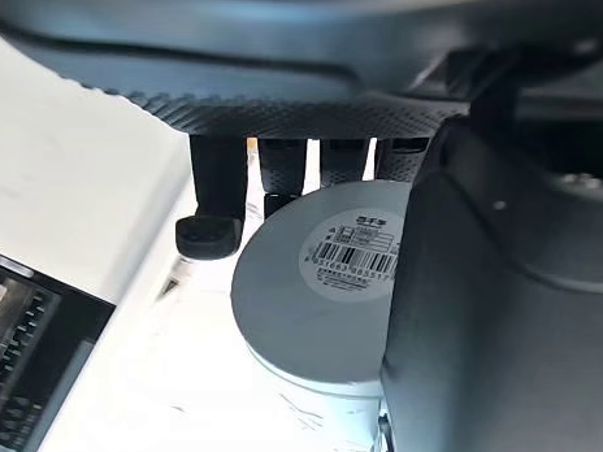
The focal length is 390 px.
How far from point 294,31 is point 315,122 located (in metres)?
0.048

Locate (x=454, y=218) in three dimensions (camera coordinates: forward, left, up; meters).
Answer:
(0.049, -0.020, 0.001)

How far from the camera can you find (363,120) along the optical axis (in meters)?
0.092

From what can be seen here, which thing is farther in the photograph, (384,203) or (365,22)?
(384,203)

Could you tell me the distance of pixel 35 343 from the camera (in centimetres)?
75.0

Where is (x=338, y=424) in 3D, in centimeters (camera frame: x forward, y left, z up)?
(9.8, -1.0, -5.2)

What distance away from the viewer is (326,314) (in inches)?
3.78

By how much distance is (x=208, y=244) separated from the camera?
5.29 inches

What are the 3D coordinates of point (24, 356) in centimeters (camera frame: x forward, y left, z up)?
(74.8, 53.8, -25.4)

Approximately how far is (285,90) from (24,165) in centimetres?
87.1

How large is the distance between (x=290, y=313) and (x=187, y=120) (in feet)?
0.185

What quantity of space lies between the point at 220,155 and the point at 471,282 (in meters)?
0.107

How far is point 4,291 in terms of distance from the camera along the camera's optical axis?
2.451 feet

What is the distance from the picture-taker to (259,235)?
0.403ft

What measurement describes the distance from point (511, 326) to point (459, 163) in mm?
21

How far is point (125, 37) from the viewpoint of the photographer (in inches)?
1.99

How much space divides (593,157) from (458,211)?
1.5cm

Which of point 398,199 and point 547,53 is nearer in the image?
point 547,53

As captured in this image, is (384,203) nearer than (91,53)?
No

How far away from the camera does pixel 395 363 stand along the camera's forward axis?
0.067m

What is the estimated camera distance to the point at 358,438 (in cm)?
9.9
